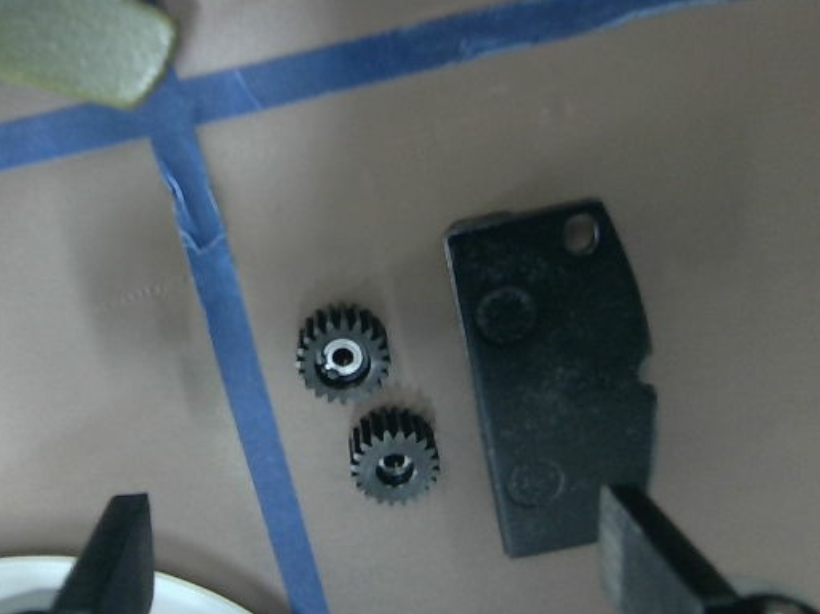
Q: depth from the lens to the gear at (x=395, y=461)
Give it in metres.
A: 0.184 metres
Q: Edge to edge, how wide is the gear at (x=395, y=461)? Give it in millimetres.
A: 21 millimetres
